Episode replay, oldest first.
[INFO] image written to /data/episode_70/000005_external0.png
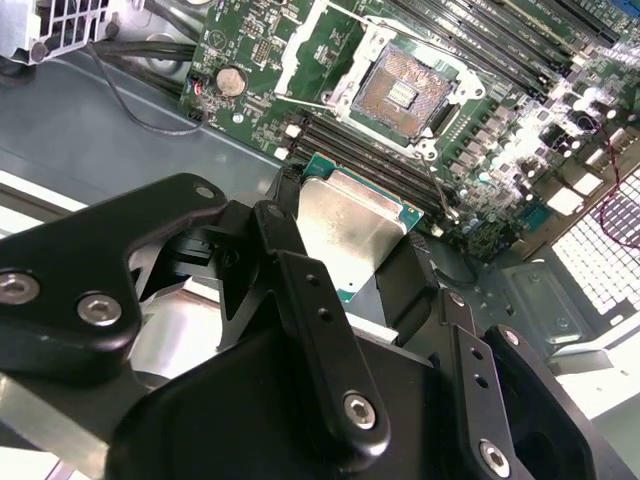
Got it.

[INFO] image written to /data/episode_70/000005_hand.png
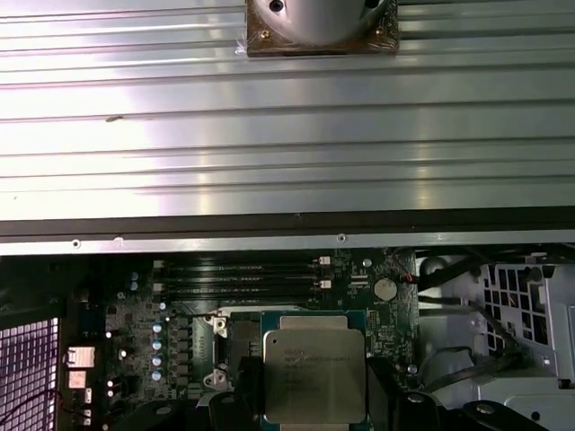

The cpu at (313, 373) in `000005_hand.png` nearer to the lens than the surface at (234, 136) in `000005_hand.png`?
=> yes
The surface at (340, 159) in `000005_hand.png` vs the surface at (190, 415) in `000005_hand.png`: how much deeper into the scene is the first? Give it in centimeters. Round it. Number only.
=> 26
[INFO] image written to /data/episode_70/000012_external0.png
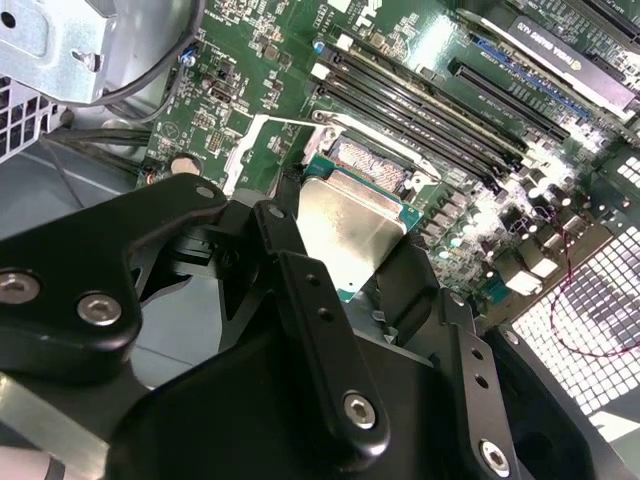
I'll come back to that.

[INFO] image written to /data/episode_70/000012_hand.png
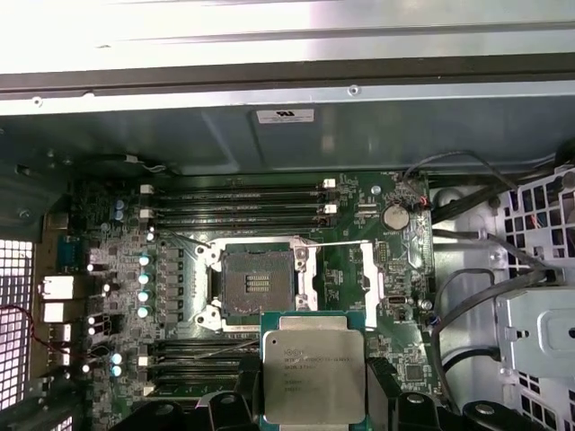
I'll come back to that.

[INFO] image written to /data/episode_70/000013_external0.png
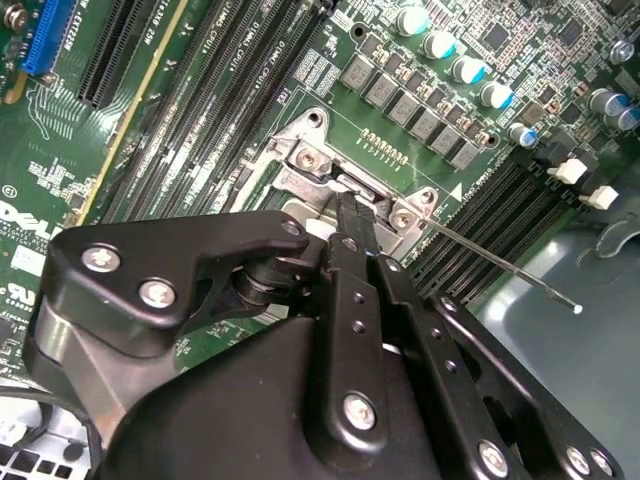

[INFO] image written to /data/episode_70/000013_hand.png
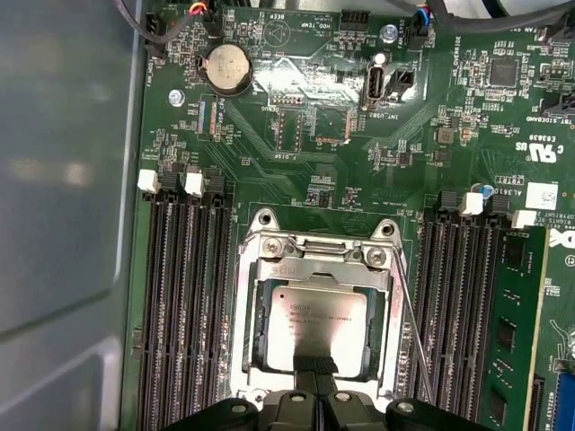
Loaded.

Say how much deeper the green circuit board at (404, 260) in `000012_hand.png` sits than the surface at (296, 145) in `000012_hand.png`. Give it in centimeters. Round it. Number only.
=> 5
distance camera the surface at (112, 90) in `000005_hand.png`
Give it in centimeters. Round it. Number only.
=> 38
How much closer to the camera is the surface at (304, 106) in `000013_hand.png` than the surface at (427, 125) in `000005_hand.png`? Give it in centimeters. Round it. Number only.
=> 20
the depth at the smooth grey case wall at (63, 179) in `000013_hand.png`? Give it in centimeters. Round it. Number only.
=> 12
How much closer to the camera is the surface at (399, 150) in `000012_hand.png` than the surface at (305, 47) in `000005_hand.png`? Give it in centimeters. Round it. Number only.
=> 12
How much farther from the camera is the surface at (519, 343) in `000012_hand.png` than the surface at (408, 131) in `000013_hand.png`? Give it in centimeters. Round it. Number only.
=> 4
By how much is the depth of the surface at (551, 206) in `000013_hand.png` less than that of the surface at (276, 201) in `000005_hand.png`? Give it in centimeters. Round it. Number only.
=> 21
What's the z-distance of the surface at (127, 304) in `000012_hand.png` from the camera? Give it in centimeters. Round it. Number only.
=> 29
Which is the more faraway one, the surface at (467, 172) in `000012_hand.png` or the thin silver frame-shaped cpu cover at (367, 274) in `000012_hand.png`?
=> surface at (467, 172) in `000012_hand.png`
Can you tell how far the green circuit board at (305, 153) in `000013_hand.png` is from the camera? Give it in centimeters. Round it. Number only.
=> 16
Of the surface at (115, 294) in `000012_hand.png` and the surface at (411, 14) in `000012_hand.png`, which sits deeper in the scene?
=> surface at (411, 14) in `000012_hand.png`
